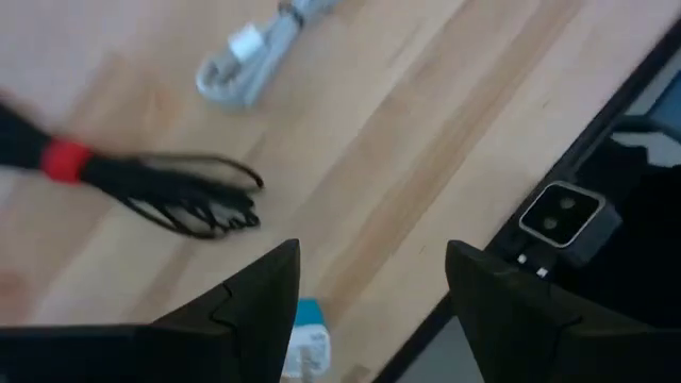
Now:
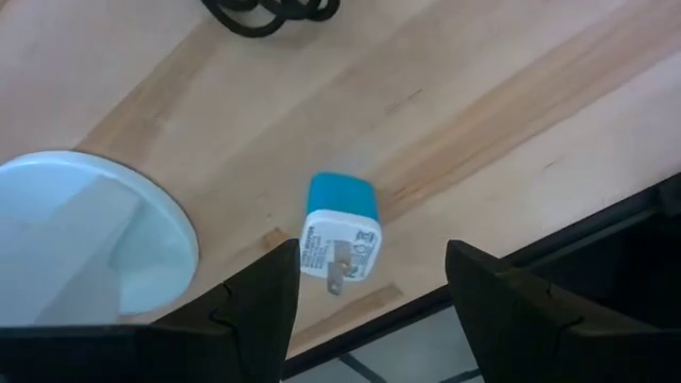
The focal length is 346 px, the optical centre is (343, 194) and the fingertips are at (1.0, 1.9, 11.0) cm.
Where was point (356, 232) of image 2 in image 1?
[309, 336]
